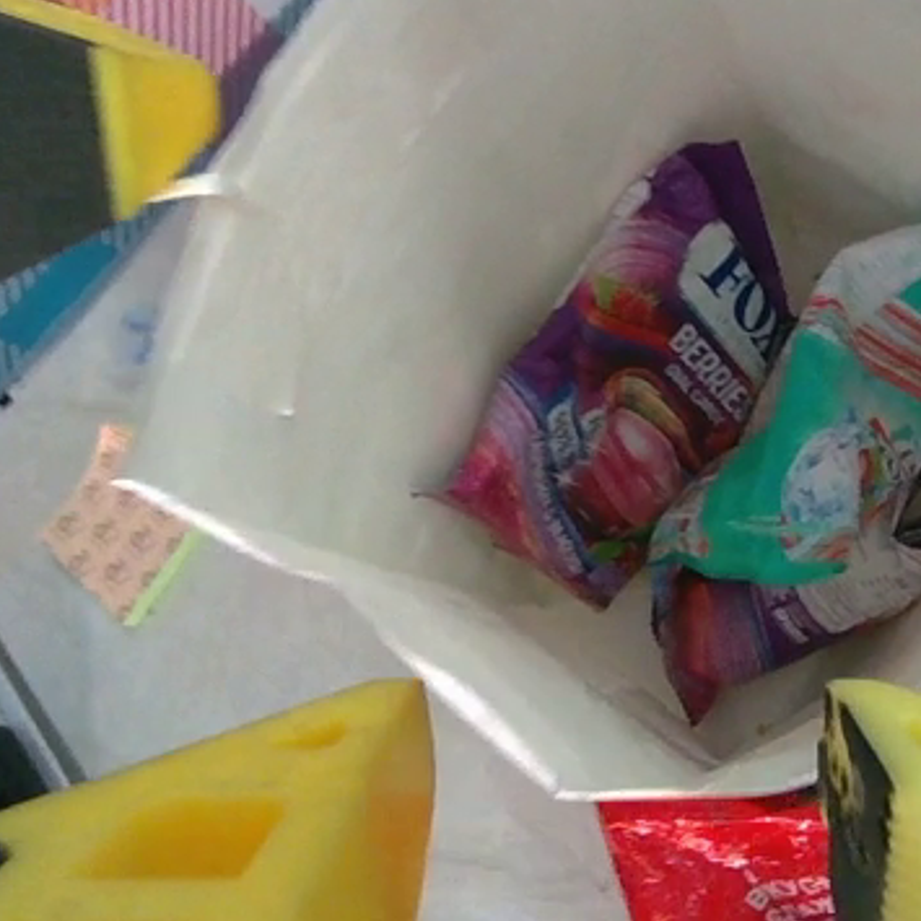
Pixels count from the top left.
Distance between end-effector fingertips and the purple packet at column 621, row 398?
10.5 in

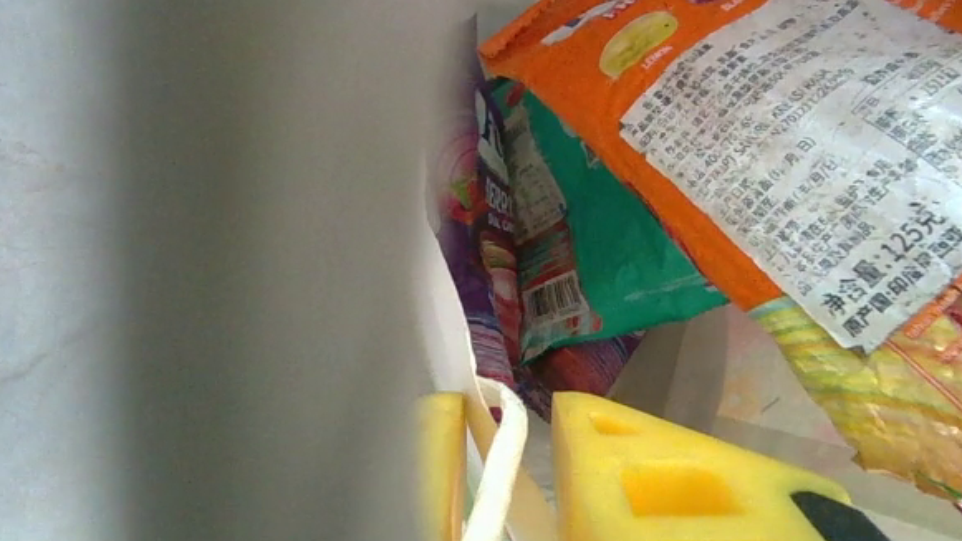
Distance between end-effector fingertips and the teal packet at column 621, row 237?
6.9 in

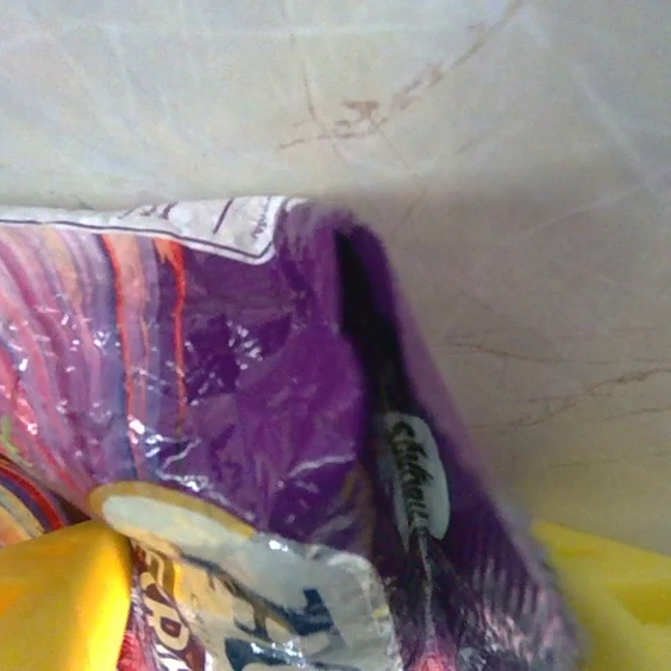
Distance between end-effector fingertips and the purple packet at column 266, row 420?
1.7 in

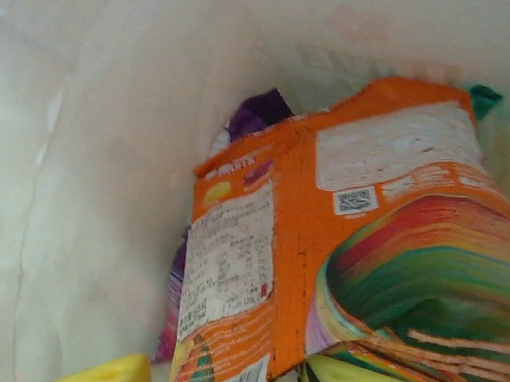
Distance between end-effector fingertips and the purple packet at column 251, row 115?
5.6 in

